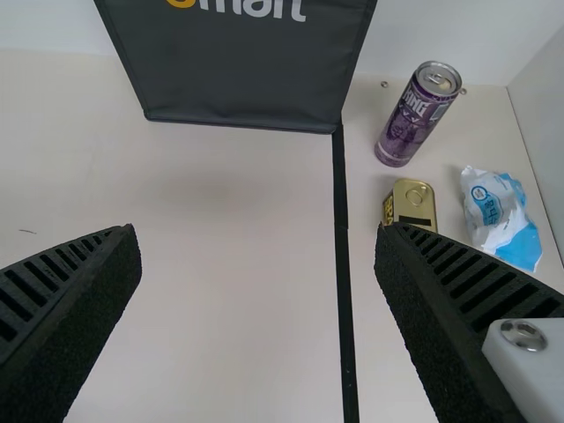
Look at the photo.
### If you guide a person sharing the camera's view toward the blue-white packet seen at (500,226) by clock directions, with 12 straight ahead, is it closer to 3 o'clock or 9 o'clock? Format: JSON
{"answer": "3 o'clock"}

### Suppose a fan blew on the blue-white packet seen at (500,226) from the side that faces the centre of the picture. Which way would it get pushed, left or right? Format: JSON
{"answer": "right"}

